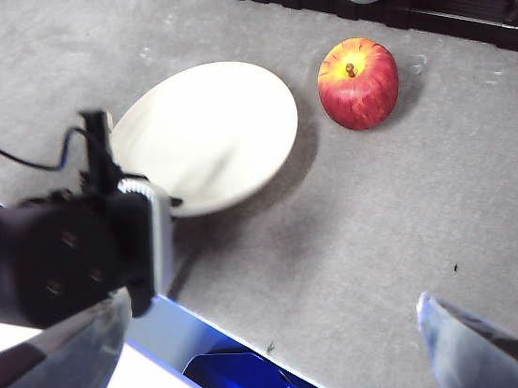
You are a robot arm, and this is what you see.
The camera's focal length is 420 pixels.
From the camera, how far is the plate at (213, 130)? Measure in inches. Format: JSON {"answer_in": 17.9}
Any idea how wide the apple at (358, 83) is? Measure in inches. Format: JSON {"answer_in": 2.7}
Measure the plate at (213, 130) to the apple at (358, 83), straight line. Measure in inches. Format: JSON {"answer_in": 6.8}
